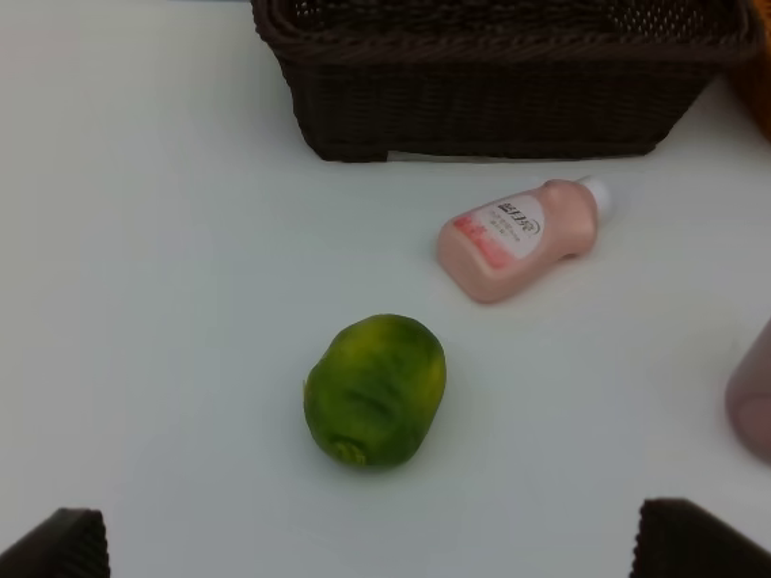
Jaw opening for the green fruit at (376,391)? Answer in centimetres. 5.9 cm
